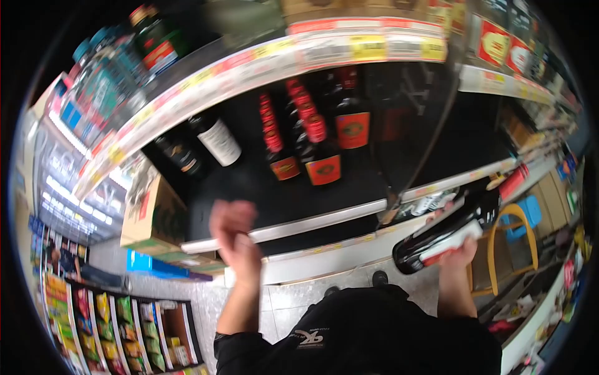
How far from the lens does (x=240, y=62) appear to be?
10.5 cm

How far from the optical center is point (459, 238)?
0.220 m

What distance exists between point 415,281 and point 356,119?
55.45 inches

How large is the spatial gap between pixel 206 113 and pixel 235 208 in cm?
26.9

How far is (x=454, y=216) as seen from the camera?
0.760ft

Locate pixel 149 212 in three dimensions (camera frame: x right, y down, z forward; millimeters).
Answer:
(-415, 43, 375)

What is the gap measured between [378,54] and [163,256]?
709 mm

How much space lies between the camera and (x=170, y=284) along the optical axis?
1480 mm

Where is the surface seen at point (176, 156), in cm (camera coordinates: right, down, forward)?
(-35.3, -10.8, 42.3)

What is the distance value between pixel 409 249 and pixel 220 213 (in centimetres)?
32.0

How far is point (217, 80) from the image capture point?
11.0 centimetres

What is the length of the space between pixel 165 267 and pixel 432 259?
83.3cm

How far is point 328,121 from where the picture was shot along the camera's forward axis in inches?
14.71

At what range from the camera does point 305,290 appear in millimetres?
1350

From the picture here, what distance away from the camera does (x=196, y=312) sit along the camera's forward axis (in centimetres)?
130.4

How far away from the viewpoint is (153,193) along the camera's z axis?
40.1 cm

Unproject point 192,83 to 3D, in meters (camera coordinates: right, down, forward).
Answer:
(-0.085, -0.084, 0.105)
